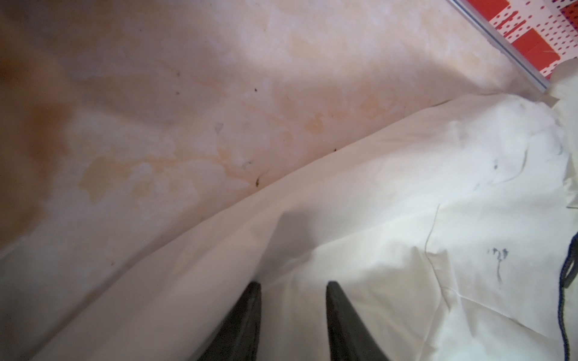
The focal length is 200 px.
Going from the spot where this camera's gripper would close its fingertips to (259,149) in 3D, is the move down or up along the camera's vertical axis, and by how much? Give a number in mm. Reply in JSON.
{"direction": "up", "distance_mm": 66}

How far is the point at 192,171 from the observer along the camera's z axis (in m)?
0.105

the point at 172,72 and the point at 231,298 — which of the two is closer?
the point at 231,298

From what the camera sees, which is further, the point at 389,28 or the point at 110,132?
the point at 389,28

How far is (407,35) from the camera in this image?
168 millimetres

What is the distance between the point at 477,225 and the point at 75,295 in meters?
0.240

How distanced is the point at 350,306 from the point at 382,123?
120 mm

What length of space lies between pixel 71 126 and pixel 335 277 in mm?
149

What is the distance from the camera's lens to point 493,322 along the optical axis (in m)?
0.135

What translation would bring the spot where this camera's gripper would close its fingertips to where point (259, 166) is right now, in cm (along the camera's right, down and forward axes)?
(-1.9, -5.7, 2.2)

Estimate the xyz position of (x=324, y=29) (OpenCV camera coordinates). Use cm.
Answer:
(2.3, -9.6, 14.0)

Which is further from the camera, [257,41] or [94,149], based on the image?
[257,41]

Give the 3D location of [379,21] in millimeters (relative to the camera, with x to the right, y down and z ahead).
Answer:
(68, -115, 158)

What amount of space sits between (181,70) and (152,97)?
20mm

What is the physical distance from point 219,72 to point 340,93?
0.257ft

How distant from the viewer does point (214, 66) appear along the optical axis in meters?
0.113

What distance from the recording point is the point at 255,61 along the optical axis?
0.397 ft

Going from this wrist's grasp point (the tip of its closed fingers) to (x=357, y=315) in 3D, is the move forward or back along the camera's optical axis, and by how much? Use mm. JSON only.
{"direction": "back", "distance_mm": 22}

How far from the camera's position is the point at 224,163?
0.111 m

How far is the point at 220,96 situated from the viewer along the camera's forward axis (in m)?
0.113

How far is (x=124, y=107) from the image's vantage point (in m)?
0.097

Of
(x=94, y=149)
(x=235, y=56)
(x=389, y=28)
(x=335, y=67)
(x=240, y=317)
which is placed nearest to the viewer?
(x=240, y=317)

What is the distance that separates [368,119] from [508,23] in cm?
27.6

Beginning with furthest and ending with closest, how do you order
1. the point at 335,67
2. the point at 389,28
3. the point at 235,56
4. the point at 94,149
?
the point at 389,28, the point at 335,67, the point at 235,56, the point at 94,149

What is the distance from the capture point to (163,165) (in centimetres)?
10.1

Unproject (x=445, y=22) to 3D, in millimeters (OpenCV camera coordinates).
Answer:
(141, -135, 186)

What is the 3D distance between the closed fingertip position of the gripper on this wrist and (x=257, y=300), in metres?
0.017
